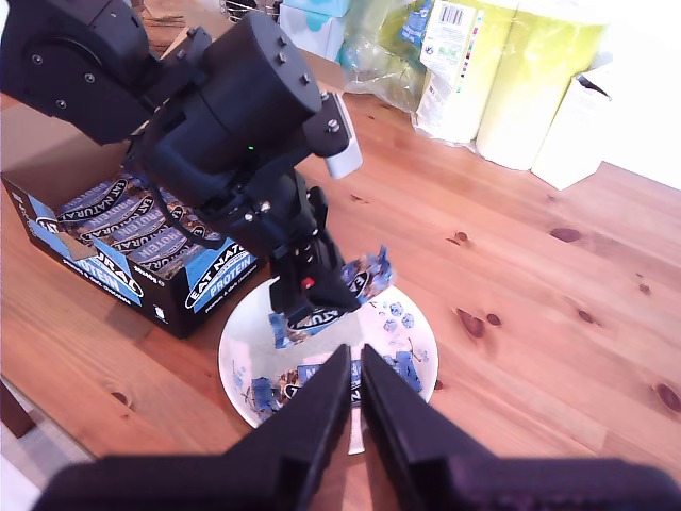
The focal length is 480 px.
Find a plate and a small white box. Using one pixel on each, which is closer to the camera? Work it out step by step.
Plate: pixel (239, 341), depth ~ 43.6 cm
Small white box: pixel (569, 128), depth ~ 64.7 cm
Comparison: 43.6 < 64.7
Answer: plate
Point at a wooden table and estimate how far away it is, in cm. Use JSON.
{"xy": [532, 299], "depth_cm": 54.1}
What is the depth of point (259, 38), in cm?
23.8
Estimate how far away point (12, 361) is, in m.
0.427
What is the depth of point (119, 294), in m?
0.468
